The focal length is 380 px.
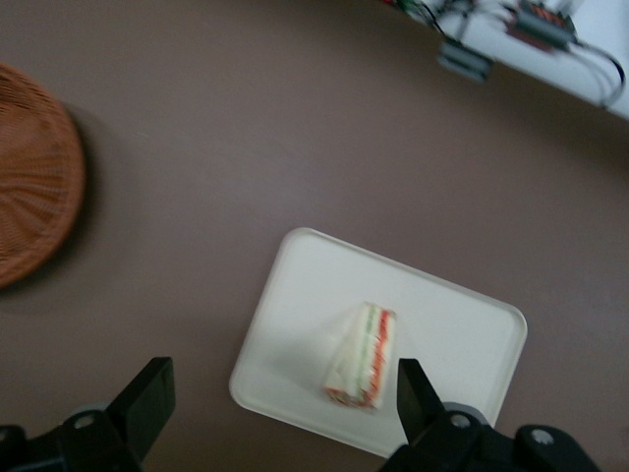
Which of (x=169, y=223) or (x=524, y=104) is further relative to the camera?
(x=524, y=104)

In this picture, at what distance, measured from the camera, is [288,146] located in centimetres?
54.9

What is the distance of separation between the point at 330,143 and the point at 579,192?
1.260 feet

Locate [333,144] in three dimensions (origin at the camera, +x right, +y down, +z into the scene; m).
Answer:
(0.024, -0.141, 0.553)

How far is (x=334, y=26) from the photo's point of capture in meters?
0.559

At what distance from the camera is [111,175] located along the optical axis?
0.530m

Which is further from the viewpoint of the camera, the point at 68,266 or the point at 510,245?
the point at 510,245

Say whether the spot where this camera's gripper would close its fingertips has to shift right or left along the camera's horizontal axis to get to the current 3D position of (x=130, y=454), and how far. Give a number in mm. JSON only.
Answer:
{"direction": "left", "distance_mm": 30}

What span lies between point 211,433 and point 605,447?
57.4 centimetres

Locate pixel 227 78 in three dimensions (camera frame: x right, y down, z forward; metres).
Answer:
(-0.129, -0.234, 0.546)

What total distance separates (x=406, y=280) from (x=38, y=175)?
52.5 centimetres

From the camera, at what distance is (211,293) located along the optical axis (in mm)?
535

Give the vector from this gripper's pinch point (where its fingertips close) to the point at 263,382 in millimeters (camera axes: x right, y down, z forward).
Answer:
(-63, 145, 369)

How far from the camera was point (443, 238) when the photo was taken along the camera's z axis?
0.557 metres

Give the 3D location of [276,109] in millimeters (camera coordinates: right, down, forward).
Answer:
(-58, -190, 549)

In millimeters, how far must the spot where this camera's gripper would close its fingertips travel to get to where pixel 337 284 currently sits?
383

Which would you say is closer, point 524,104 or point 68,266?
point 68,266

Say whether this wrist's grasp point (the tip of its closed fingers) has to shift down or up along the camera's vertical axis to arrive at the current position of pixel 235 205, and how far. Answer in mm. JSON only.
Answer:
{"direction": "up", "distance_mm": 104}

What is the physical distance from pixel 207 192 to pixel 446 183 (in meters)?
0.347

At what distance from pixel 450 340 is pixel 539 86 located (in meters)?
0.407

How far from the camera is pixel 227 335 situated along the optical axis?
53.4cm

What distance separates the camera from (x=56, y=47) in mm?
532

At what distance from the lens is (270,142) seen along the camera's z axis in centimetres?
54.7

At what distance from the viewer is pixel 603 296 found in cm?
57.0

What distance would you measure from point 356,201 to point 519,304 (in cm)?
28.6
